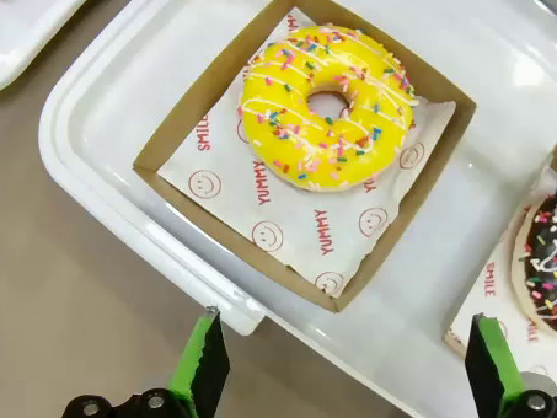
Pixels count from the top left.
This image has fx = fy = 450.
distance camera to the surface at x=102, y=189 (m) ... 0.231
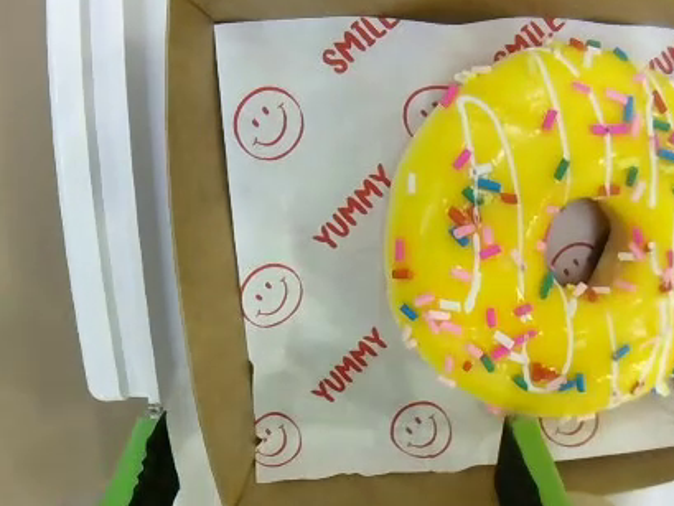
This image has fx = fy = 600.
distance camera to the cardboard box @ x=201, y=203 (m) ... 0.140
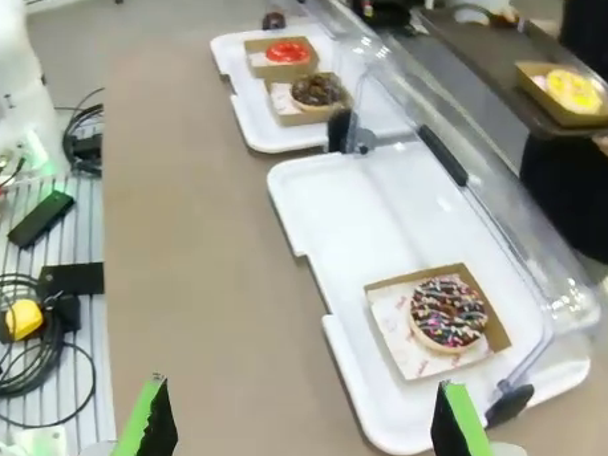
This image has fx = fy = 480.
distance camera to the sprinkled donut @ x=449, y=309 (m) ... 0.539
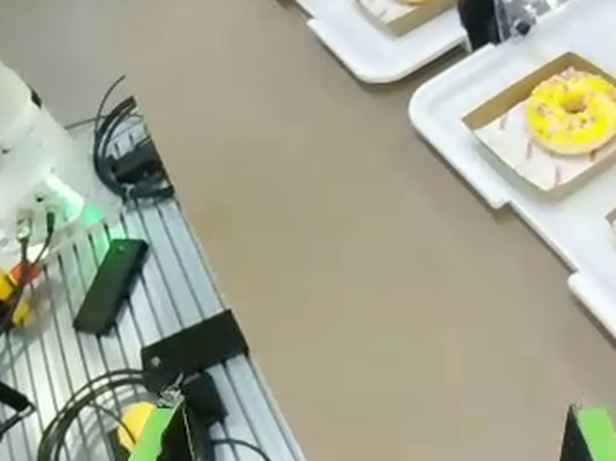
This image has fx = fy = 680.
distance camera to the surface at x=566, y=113 (m) ... 0.600
